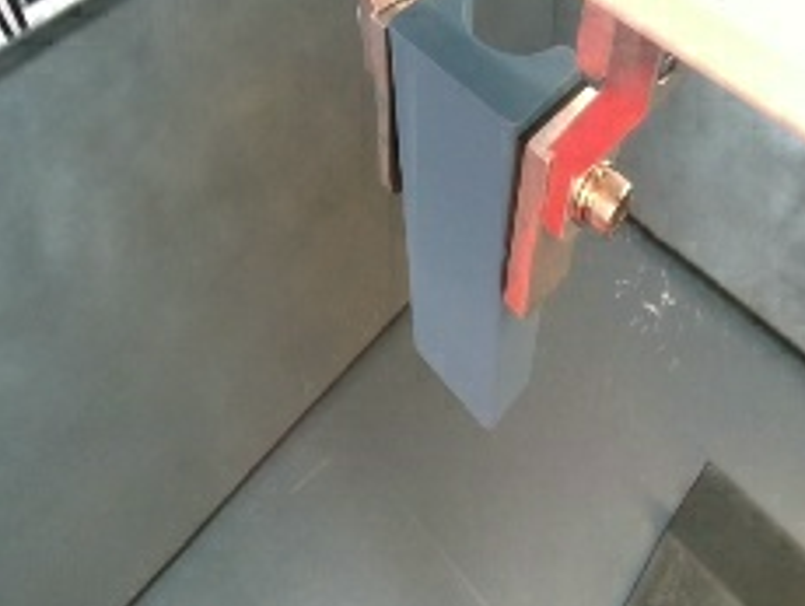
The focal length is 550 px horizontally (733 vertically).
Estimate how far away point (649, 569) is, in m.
0.32
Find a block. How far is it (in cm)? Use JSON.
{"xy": [463, 106], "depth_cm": 11.8}
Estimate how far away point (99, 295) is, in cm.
29.8
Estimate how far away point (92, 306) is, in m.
0.30
